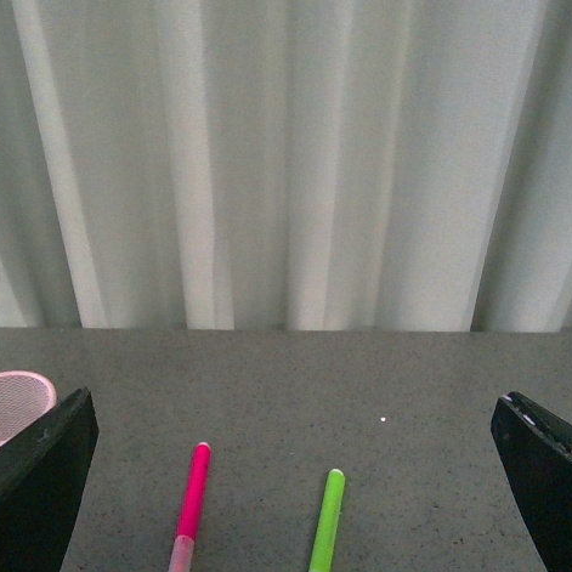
With columns numbered from the left edge, is the column shift that would bring the pink pen at (199,466) to the centre negative or positive?
positive
If the camera wanted to lean toward the pink pen at (199,466), which way would it lean, right or left?
left
